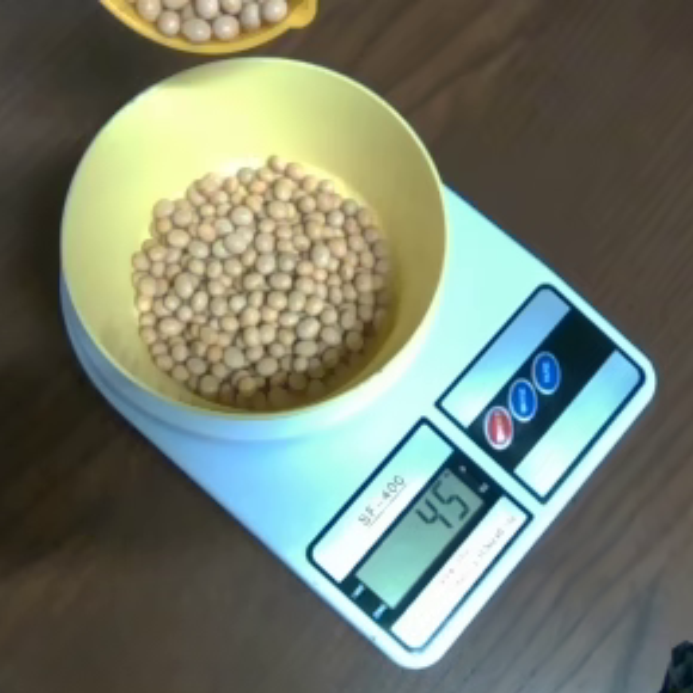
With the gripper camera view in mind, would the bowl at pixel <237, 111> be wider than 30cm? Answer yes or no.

No.

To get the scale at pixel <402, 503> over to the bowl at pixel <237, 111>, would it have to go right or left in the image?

Left.

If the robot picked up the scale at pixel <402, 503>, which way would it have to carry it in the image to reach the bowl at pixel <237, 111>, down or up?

Up.

